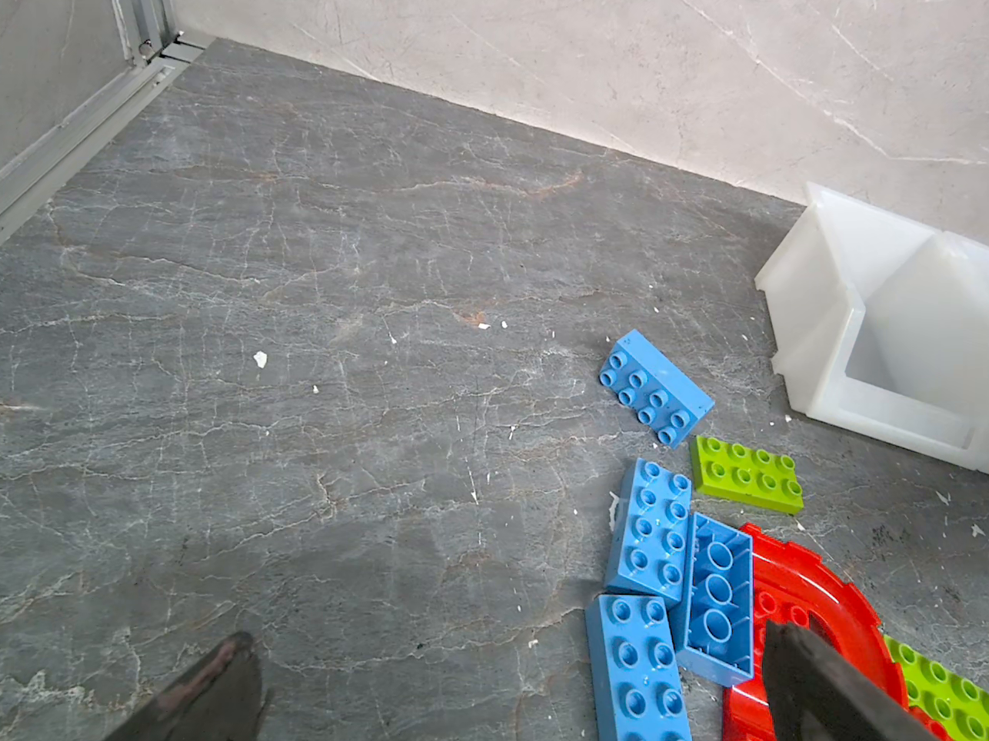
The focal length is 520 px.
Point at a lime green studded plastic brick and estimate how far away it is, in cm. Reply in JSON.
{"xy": [974, 715], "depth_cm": 24.9}
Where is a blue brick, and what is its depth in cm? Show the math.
Pixel: (645, 737)
Edge pixels: (594, 695), (680, 685)
Size in the image = sqrt((680 - 594)**2 + (695 - 685)**2) = 87 px
Physical size ~ 3.6 cm
Distance from the camera = focal length * physical size / size in the image = 520 * 3.6 / 87 = 21.5 cm
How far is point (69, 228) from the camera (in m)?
0.296
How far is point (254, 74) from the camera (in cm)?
44.0
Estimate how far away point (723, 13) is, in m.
0.470
